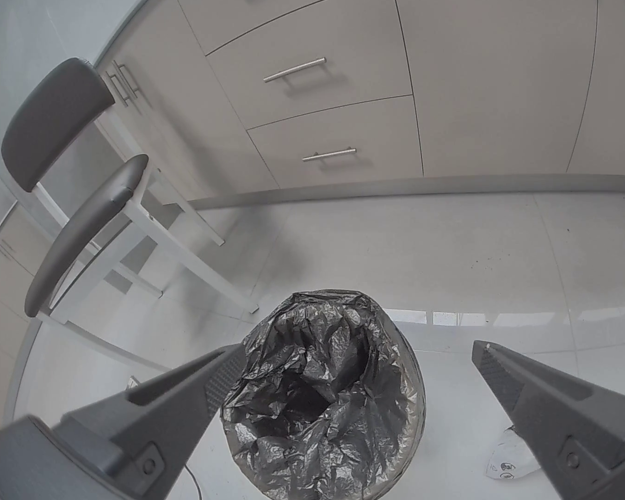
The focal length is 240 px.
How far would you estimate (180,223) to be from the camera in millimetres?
1197

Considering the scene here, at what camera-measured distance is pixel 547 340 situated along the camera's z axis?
31.6 centimetres

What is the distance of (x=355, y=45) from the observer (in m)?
0.35

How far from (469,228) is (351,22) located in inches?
21.61

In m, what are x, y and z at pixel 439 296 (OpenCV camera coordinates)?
(0.275, 0.108, 0.478)

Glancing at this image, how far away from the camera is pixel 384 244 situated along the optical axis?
62.3cm

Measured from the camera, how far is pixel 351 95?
0.45 metres

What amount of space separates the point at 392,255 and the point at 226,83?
2.006 ft

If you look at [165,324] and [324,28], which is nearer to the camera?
[324,28]

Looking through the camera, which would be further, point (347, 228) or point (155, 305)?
point (155, 305)

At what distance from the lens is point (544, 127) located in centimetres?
31.2

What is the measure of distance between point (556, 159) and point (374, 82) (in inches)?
18.37

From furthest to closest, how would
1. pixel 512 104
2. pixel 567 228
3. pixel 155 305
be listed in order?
pixel 155 305
pixel 567 228
pixel 512 104

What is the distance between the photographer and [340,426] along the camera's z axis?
8.84 inches

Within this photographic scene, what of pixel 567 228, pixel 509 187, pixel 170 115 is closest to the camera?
pixel 567 228

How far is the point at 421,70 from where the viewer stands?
1.142 feet

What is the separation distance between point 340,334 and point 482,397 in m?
0.32

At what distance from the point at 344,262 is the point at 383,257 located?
106mm

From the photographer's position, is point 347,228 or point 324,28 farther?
point 347,228

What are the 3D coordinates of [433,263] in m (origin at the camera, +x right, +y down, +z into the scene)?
(0.289, 0.037, 0.529)

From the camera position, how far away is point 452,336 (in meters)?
0.42

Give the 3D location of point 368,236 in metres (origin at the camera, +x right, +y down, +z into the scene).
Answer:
(0.157, -0.039, 0.662)

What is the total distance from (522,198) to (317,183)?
0.62m
